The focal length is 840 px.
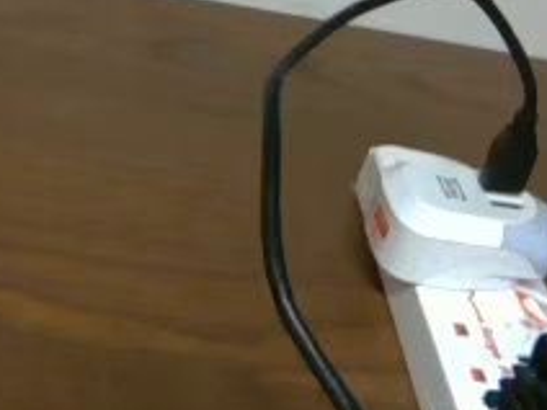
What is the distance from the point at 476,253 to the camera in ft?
1.183

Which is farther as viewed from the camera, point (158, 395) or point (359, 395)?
point (359, 395)

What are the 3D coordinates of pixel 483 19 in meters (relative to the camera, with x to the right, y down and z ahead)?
(0.148, -0.136, 0.645)

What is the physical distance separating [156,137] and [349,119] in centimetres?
12.3

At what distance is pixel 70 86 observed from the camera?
466mm

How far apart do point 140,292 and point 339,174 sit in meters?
0.148

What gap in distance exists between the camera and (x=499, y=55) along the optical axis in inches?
24.80

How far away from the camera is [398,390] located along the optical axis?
13.54 inches

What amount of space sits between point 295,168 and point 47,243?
0.485ft

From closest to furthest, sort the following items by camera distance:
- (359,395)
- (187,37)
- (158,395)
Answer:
(158,395), (359,395), (187,37)

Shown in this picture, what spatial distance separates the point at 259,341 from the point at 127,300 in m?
0.054

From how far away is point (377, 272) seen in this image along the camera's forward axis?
0.399 m

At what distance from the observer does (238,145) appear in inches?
17.97

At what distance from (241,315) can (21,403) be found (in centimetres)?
10.0

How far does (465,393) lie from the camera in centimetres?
32.6

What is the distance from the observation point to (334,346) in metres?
0.353

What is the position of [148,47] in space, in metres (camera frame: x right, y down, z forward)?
(-0.079, -0.100, 0.526)

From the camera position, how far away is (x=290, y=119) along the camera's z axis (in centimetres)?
49.2

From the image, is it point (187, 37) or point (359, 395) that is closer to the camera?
point (359, 395)

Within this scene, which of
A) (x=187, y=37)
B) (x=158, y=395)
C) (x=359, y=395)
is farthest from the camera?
(x=187, y=37)

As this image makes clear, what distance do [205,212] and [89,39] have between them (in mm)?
176

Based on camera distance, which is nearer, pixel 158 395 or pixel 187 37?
pixel 158 395

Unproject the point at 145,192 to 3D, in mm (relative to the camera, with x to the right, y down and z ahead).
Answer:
(-62, -6, 404)
